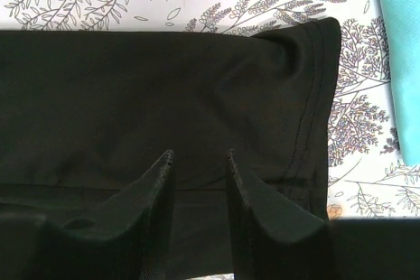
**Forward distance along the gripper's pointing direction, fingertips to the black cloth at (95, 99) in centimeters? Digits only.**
6.0

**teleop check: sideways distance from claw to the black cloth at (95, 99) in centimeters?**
left by 6.4

